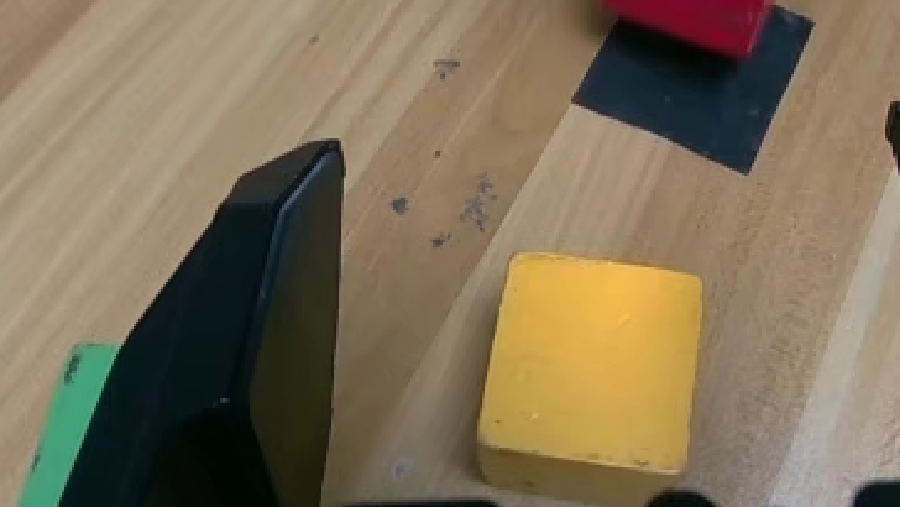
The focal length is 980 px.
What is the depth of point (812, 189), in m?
0.24
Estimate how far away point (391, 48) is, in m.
0.27
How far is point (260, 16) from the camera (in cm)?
27.7
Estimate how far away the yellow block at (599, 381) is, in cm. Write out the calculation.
Physical size ≈ 3.8 cm
Endpoints: (486, 365), (692, 395)
Apparent size = √((692 - 486)² + (395 - 365)²) = 208 px
Depth = focal length × physical size / apparent size = 980 × 3.8 / 208 = 17.9 cm
